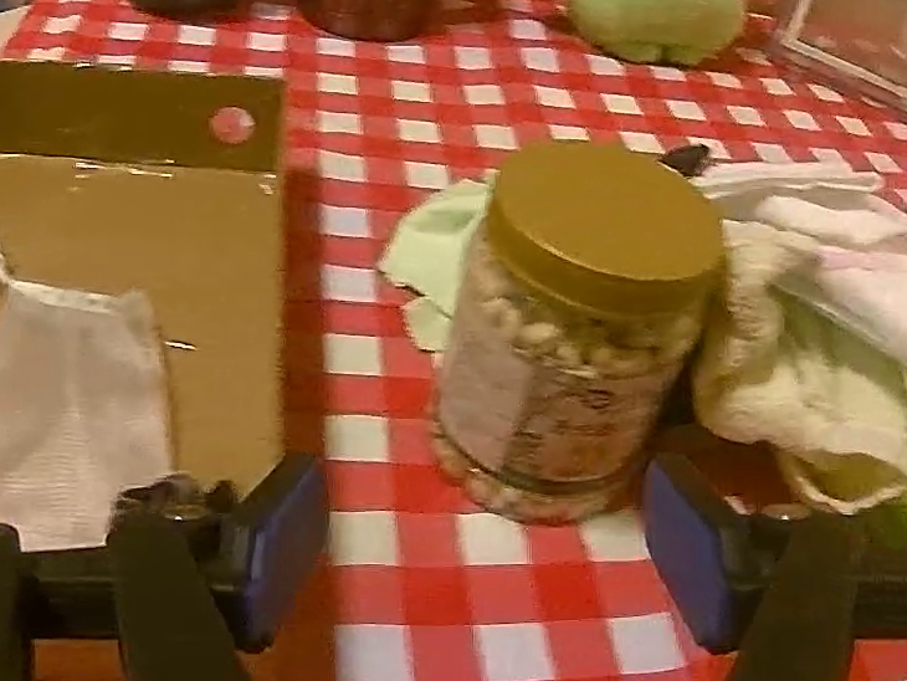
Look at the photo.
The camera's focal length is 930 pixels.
To put the cardboard box at pixel column 103, row 180 where the gold-lidded jar at pixel column 593, row 259 is, should it go right or left in the photo?
right
The gold-lidded jar at pixel column 593, row 259 is fixed in place. Closer to the camera or farther from it: which way does the cardboard box at pixel column 103, row 180 have to go to reach it?
closer
Looking at the gripper camera image, is the gold-lidded jar at pixel column 593, row 259 wider than 13cm?
no
